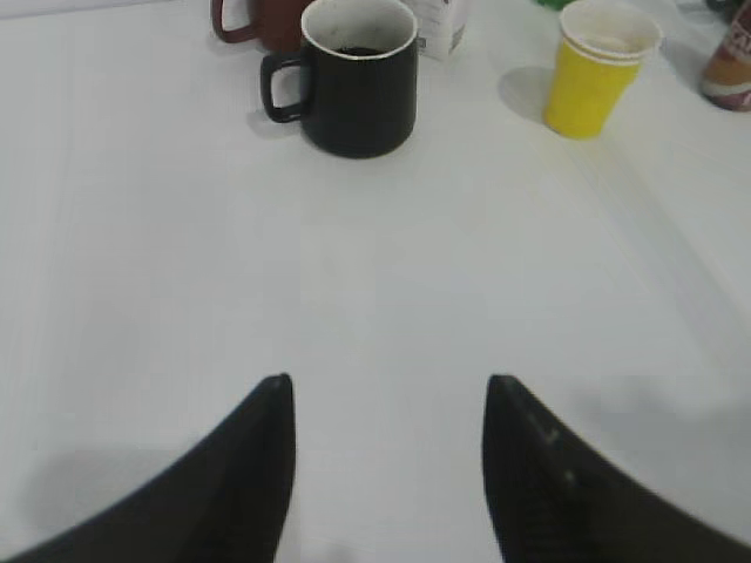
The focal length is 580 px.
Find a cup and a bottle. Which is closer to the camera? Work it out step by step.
Cup: at (356, 61), depth: about 36.9 cm
Bottle: at (725, 82), depth: about 47.6 cm
Depths: 36.9 < 47.6
Answer: cup
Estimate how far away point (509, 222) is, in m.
0.402
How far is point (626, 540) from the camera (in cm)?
6.6
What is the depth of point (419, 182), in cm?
42.1
